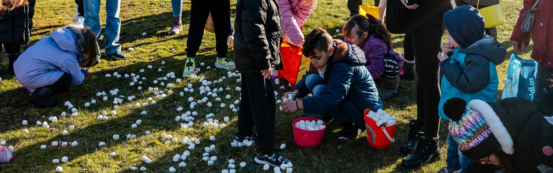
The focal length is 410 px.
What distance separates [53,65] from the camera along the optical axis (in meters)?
5.02

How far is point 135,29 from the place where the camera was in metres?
7.79

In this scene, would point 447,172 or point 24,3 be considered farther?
point 24,3

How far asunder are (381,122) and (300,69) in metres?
1.77

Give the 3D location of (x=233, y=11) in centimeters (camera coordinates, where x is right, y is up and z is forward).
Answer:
(-93, 164, 886)

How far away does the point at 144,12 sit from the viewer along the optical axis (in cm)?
888

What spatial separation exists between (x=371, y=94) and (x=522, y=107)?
65.5 inches

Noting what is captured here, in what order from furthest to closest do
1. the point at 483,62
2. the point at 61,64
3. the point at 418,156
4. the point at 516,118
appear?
the point at 61,64 > the point at 418,156 > the point at 483,62 > the point at 516,118

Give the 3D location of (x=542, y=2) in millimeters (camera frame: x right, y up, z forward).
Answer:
(2074, 654, 3162)

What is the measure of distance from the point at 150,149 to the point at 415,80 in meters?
3.60

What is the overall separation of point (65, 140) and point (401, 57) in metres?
3.93

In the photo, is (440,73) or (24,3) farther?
(24,3)

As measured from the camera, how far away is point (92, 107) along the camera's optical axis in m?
4.95

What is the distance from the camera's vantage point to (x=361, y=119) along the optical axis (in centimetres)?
390

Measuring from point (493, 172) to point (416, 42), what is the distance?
1.15m

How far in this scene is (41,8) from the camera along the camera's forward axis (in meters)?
9.22

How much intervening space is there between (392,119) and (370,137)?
26 centimetres

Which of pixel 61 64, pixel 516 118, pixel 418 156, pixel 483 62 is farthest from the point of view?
pixel 61 64

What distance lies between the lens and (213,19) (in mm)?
5672

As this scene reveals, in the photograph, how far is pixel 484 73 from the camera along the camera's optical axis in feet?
9.40

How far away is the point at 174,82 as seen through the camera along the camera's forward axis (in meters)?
5.64

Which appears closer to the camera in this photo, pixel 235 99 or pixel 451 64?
pixel 451 64

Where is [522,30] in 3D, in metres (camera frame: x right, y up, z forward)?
(2.09, 0.48, 3.45)
